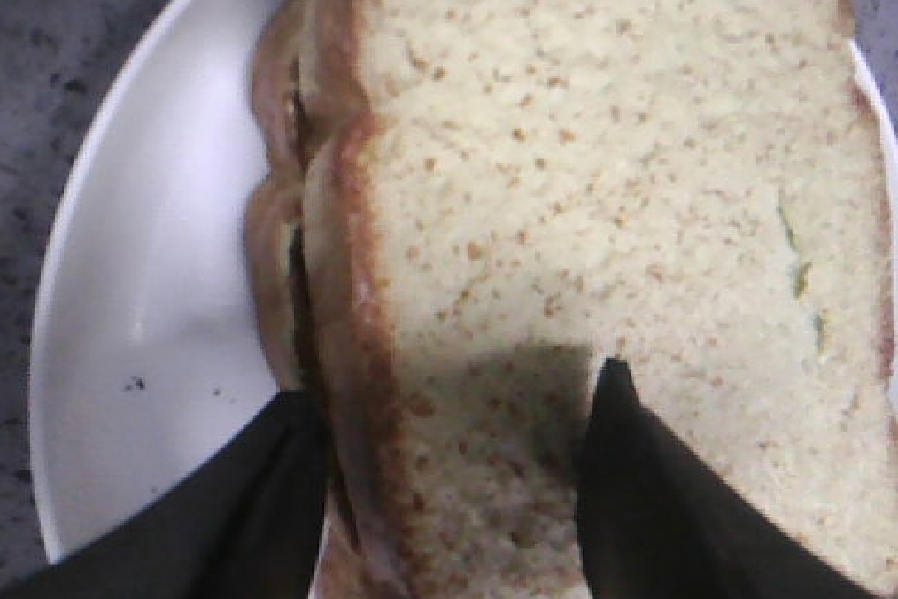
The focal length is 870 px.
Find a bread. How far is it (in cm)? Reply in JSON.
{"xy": [572, 119], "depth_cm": 13.0}
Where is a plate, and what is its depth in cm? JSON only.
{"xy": [147, 365], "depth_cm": 13.6}
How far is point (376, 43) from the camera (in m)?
0.115
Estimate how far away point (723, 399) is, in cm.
14.5
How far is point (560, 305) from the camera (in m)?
0.129
